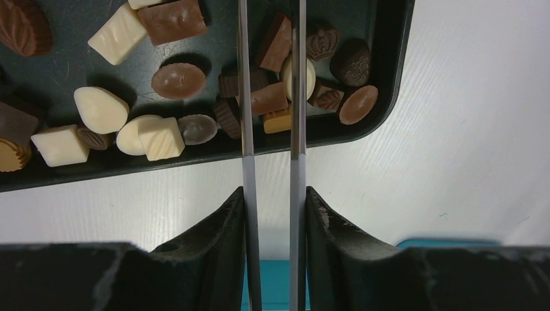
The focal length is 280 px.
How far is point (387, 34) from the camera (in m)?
0.198
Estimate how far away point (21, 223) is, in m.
0.249
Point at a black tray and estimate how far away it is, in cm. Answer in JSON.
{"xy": [47, 77], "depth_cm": 18.9}
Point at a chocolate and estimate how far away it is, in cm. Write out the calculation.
Pixel: (172, 21)
Endpoints: (145, 28), (201, 14)
Apparent size = sqrt((201 - 145)**2 + (28 - 14)**2) = 58 px
Real size ~ 3.5 cm
Distance = focal length * real size / apparent size = 280 * 3.5 / 58 = 16.9 cm
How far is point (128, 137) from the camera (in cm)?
20.2
